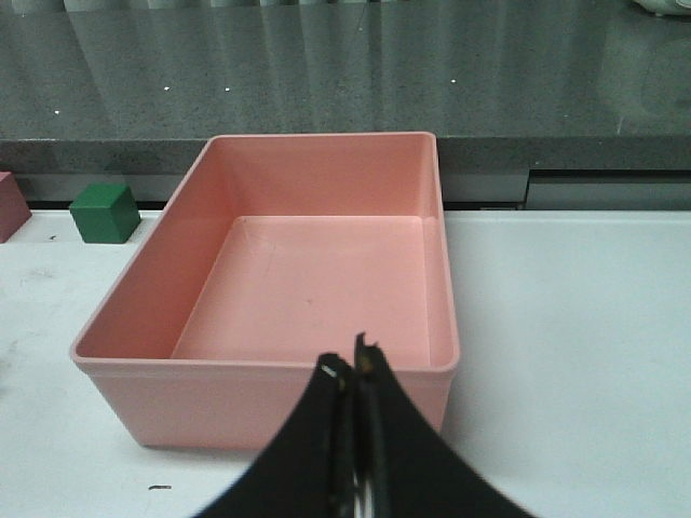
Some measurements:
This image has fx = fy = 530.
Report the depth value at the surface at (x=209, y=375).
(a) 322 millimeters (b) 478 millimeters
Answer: (a)
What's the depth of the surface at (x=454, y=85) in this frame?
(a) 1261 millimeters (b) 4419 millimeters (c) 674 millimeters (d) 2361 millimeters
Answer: (c)
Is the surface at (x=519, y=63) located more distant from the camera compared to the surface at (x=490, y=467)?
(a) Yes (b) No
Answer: (a)
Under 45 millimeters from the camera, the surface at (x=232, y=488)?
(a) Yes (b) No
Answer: (b)
